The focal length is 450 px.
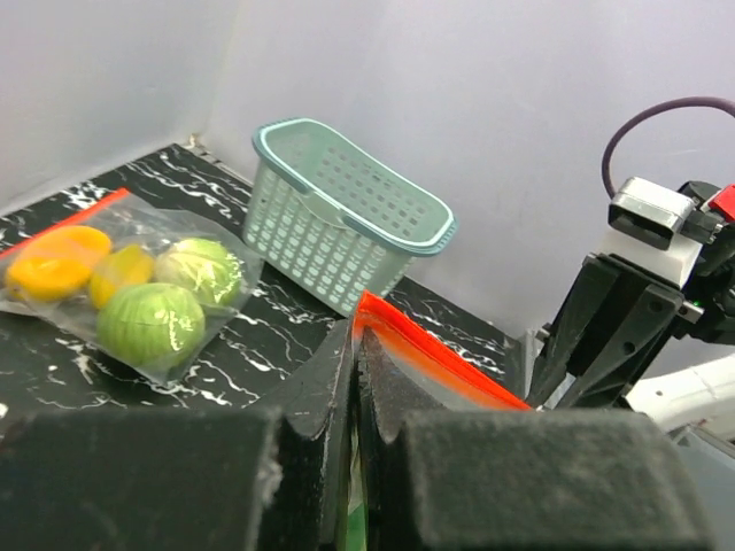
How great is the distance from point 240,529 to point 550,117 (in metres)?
0.760

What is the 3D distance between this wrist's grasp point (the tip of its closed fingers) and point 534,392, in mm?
212

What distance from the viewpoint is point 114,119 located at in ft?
2.157

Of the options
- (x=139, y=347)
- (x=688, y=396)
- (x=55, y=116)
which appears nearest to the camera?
(x=139, y=347)

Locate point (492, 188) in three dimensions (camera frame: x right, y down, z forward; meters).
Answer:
(0.223, -0.151, 0.756)

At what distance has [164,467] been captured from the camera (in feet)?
0.102

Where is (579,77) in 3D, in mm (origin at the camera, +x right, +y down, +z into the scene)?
(317, -290, 641)

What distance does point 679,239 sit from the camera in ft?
0.918

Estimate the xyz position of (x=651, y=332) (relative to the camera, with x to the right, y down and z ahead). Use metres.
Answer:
(0.187, 0.035, 0.285)

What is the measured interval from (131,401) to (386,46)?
62.1cm

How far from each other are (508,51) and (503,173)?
0.601 ft

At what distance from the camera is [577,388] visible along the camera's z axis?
0.996 feet

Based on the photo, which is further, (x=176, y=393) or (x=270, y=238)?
(x=270, y=238)

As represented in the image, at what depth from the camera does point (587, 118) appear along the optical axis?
0.662 meters

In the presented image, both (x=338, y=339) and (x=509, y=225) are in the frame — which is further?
(x=509, y=225)

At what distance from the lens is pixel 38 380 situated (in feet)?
1.371

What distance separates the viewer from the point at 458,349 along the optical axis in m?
0.735

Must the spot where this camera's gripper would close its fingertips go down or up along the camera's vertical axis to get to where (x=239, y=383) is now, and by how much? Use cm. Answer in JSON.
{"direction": "down", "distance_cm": 10.1}

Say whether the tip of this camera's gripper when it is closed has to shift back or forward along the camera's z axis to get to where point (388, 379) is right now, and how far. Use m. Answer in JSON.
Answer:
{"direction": "back", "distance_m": 0.054}

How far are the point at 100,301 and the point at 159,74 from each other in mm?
408

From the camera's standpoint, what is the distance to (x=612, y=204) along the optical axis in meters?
0.287

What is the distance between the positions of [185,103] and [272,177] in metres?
0.335

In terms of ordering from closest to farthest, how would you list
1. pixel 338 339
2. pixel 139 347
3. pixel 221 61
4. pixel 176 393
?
pixel 338 339 < pixel 139 347 < pixel 176 393 < pixel 221 61

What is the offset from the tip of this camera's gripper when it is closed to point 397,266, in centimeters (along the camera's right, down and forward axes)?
(5.2, -3.4, 43.5)

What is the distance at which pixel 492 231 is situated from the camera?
2.590 feet

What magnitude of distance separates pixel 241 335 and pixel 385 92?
0.461 m

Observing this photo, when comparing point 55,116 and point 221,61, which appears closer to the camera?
point 55,116
